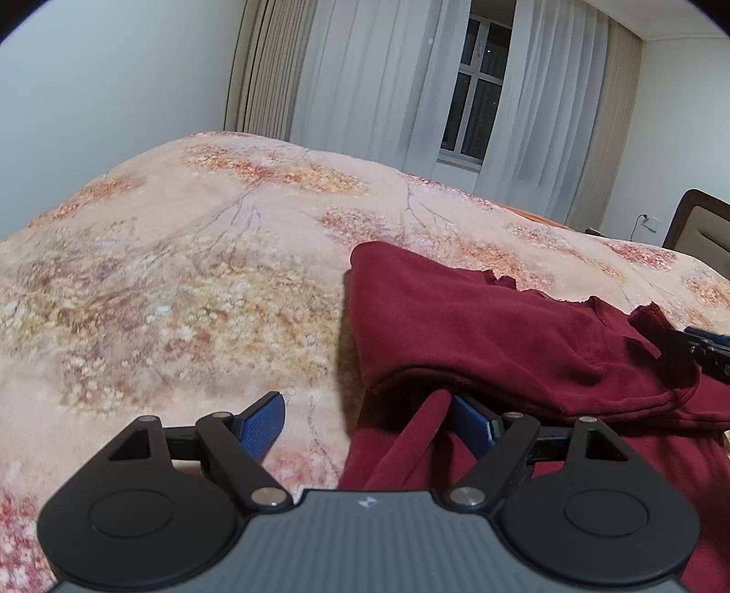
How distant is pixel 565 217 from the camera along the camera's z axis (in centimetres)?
247.5

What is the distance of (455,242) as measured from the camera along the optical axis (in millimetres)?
422

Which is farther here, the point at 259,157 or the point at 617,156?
the point at 617,156

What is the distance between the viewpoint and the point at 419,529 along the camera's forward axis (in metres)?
0.050

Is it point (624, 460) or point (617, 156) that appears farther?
point (617, 156)

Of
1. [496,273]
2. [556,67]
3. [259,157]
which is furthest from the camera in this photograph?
[556,67]

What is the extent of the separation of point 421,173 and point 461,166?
375 millimetres

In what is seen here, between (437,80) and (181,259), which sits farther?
(437,80)

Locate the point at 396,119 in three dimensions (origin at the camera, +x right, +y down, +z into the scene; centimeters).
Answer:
(21.6, -144.8, 221.4)

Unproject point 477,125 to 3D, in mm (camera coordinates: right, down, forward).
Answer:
(1073, -1850, 2810)

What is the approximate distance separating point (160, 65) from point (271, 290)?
193.1 centimetres

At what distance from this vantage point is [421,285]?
9.21 inches

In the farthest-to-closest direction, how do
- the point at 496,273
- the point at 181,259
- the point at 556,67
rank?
the point at 556,67, the point at 496,273, the point at 181,259

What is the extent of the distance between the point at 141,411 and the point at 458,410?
0.471 ft

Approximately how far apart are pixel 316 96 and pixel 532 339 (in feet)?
8.488

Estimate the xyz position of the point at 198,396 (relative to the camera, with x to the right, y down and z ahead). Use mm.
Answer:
(-82, 40, 146)

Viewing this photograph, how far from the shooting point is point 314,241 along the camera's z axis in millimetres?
322

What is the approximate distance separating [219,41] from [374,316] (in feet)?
8.385

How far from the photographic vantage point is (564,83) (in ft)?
6.195

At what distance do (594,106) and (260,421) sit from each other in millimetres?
3184

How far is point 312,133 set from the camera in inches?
90.12

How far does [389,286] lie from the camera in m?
0.230

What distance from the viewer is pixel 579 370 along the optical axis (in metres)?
0.202
